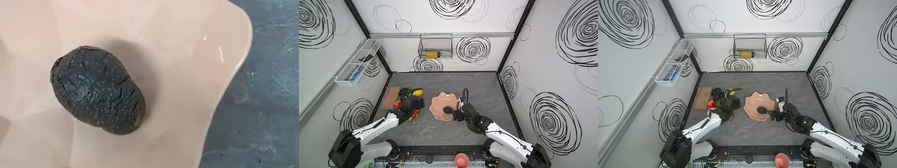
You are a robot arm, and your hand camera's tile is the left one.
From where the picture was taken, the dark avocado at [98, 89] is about 197 millimetres away.
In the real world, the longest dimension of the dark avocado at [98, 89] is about 73 millimetres.
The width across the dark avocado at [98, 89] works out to 51 millimetres.
